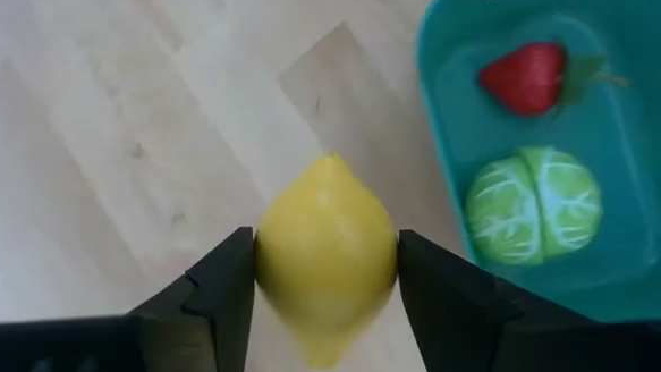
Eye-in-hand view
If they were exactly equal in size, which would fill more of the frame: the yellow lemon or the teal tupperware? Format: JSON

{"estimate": "the yellow lemon"}

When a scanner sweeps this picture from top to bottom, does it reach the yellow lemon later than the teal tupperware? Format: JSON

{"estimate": "yes"}

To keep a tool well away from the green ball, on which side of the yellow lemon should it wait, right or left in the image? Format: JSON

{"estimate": "left"}

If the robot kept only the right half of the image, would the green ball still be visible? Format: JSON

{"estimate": "yes"}

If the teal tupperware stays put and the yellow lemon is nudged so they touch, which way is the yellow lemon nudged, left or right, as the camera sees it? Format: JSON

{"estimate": "right"}

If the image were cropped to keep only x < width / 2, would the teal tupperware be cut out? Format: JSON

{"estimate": "yes"}

